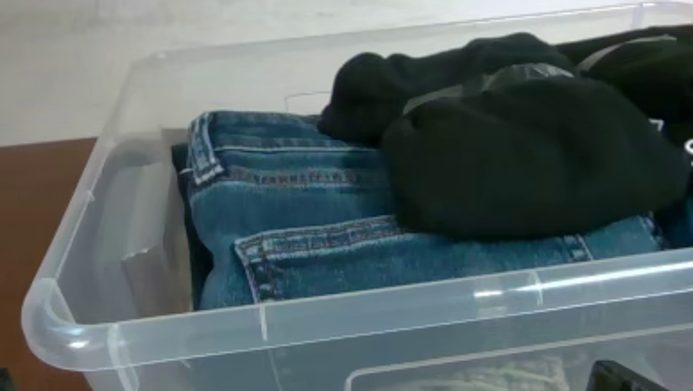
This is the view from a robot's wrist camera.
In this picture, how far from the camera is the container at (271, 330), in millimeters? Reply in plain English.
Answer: It's about 173 mm away.
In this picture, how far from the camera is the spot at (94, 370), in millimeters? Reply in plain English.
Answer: It's about 166 mm away.
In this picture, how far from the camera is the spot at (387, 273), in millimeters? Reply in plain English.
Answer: It's about 231 mm away.
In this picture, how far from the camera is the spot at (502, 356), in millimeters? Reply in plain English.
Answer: It's about 210 mm away.
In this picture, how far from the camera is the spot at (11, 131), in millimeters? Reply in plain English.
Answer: It's about 594 mm away.
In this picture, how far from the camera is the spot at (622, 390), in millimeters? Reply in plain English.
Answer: It's about 87 mm away.
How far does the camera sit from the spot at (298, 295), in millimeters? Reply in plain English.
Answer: Approximately 221 mm.
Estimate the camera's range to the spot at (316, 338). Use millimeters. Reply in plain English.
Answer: I'd say 174 mm.
